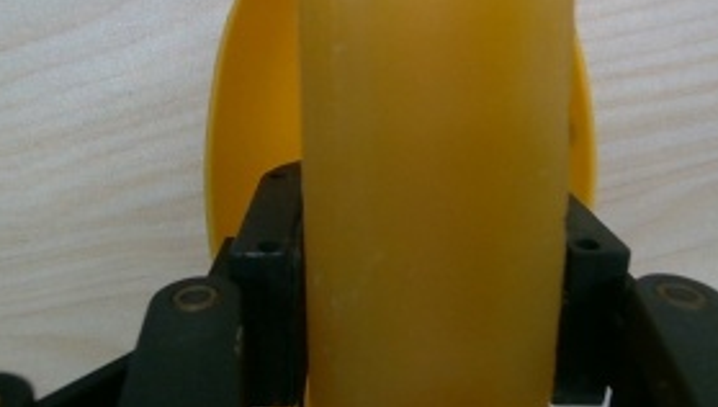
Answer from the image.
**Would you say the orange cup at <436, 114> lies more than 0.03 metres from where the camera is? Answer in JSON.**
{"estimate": true}

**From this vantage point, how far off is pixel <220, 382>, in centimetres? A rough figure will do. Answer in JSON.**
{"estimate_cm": 6}

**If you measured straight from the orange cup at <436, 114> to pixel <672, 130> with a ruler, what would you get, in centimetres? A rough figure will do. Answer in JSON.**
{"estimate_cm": 14}

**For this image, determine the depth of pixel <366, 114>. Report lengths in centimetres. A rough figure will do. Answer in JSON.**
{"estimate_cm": 6}

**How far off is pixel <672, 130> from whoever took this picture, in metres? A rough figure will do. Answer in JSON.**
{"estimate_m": 0.17}

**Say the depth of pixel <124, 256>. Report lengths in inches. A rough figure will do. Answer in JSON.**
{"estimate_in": 7}

